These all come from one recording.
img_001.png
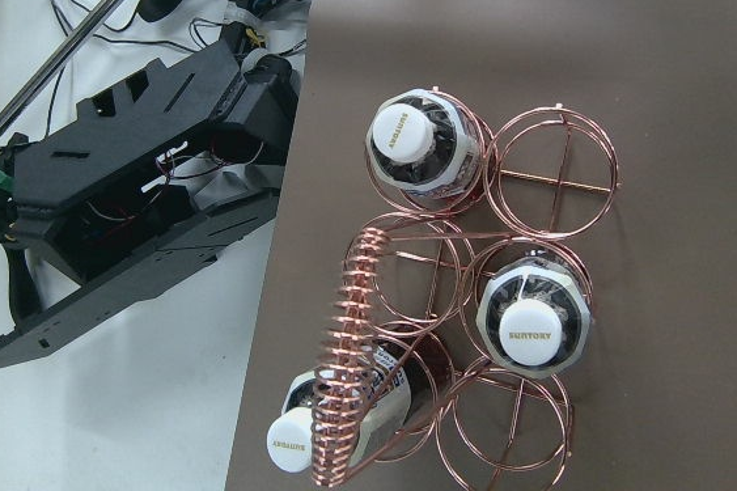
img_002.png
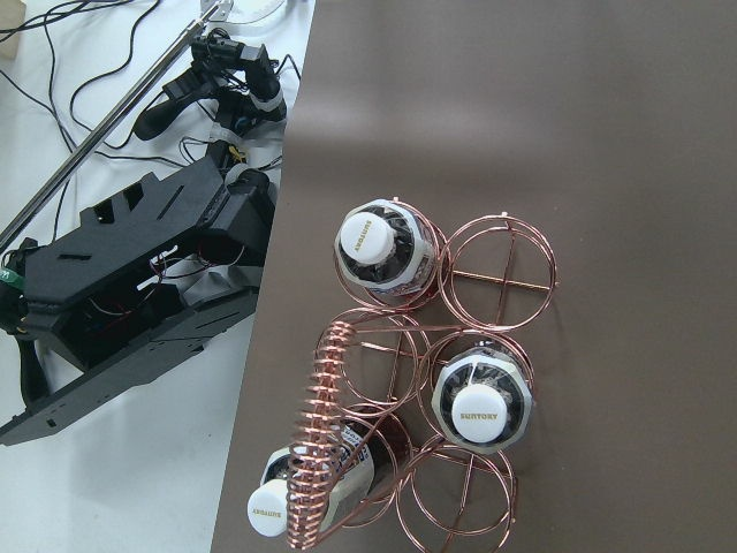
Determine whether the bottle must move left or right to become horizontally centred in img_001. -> Left
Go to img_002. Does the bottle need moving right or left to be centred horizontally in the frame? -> Left
